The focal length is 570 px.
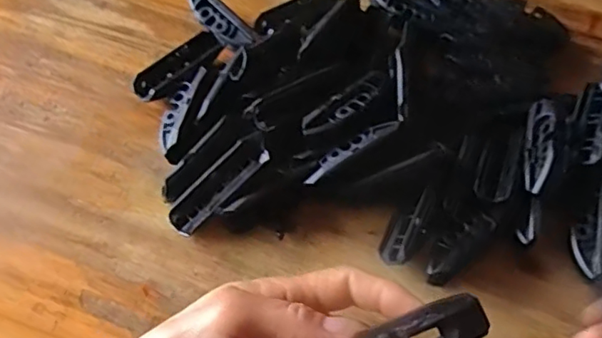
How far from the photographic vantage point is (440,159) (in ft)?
1.161

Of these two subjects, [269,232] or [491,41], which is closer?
[269,232]

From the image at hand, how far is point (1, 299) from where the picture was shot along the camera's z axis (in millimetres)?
312

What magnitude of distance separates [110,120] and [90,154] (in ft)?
0.099

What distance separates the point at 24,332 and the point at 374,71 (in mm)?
269

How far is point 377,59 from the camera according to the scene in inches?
15.50

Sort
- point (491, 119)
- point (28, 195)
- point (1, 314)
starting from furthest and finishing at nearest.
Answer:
point (491, 119)
point (28, 195)
point (1, 314)

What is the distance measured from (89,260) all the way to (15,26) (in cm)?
20.6

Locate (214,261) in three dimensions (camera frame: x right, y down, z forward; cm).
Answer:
(-5.3, 5.7, 33.9)

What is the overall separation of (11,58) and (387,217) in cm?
28.9

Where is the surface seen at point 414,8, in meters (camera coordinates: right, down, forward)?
(0.083, -0.118, 0.437)

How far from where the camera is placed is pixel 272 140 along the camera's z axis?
35.8 centimetres

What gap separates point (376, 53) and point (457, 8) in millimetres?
74

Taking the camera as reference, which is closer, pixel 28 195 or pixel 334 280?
pixel 334 280

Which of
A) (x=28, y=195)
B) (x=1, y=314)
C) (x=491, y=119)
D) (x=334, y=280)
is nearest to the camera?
(x=334, y=280)

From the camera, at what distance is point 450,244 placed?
34.1 cm

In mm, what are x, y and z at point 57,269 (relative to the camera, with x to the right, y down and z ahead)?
(-145, 60, 323)

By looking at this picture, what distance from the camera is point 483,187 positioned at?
35.4 cm

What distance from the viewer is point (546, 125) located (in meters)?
0.371

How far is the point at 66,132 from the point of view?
0.373 m

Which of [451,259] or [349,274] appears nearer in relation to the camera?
[349,274]

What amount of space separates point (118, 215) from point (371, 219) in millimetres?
160

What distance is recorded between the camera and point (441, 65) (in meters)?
0.407
